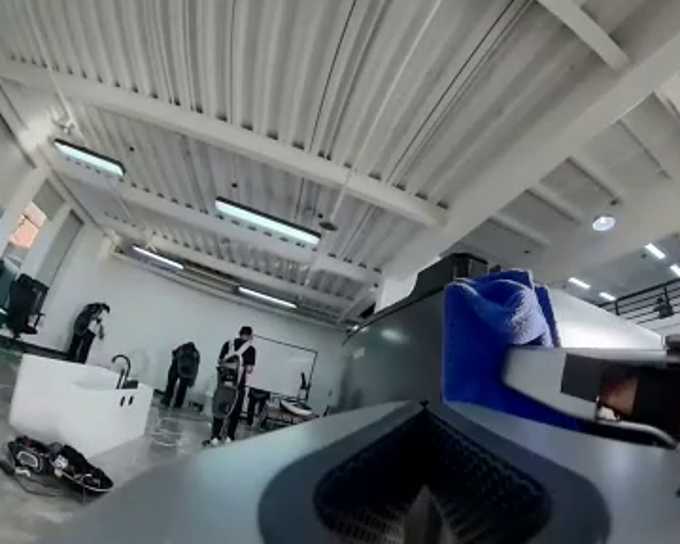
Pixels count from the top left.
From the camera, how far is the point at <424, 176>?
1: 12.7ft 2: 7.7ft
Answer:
2
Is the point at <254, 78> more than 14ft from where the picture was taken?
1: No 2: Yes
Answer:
1
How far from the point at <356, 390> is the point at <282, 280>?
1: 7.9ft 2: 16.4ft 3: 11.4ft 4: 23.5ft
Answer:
2
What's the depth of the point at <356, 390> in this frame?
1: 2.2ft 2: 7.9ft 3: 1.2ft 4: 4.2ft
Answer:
3
